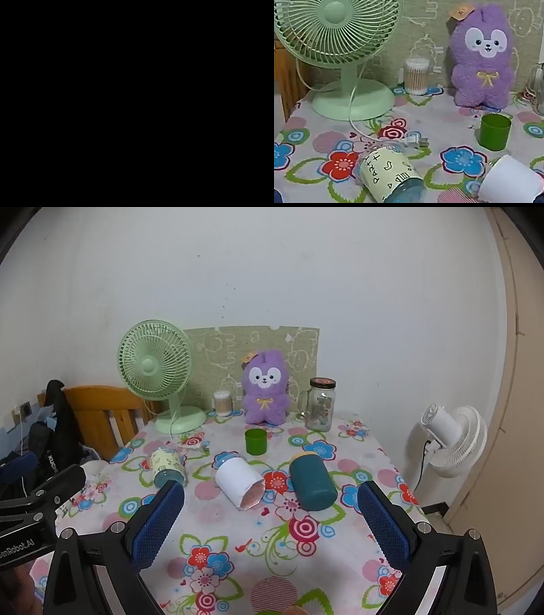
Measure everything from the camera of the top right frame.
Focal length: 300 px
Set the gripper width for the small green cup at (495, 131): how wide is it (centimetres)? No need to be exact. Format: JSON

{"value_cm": 5}

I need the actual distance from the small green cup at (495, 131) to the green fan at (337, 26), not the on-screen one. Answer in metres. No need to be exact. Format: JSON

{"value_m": 0.30}

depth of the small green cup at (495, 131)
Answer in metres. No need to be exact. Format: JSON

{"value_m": 0.47}

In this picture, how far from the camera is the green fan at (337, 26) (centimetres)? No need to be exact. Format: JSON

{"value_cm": 44}

